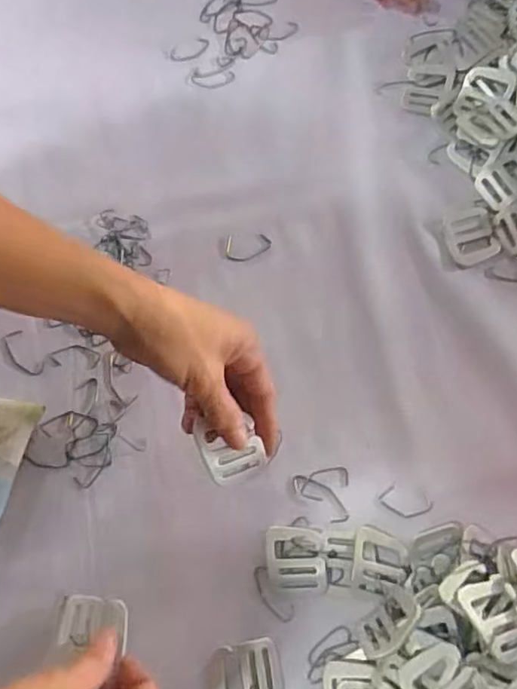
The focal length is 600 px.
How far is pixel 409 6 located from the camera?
57.3cm

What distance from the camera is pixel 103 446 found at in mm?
431

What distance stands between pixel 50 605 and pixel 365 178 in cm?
40.9

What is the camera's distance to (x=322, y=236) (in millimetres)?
492

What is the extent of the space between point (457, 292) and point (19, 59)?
1.434ft

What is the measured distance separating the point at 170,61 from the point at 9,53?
0.483 feet

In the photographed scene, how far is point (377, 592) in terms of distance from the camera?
397 millimetres

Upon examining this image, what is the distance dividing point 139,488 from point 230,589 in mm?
95

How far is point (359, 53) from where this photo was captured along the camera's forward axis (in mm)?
562

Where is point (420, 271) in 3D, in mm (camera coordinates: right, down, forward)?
(130, -58, 484)

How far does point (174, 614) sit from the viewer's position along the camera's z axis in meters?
0.40

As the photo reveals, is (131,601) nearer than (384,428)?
Yes

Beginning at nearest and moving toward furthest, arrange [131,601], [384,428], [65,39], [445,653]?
[445,653]
[131,601]
[384,428]
[65,39]

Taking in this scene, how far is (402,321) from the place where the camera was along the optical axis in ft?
1.54

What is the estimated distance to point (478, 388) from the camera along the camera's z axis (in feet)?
1.50

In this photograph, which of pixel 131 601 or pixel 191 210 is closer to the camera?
pixel 131 601

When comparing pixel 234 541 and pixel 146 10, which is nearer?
pixel 234 541

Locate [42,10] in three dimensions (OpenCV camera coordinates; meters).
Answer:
(-0.203, -0.313, 0.563)

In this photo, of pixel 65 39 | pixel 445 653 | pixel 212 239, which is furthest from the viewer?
pixel 65 39

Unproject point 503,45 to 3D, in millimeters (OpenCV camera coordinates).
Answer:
(216, -264, 542)

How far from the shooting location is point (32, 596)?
1.307 feet

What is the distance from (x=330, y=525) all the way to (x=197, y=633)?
11.5 centimetres
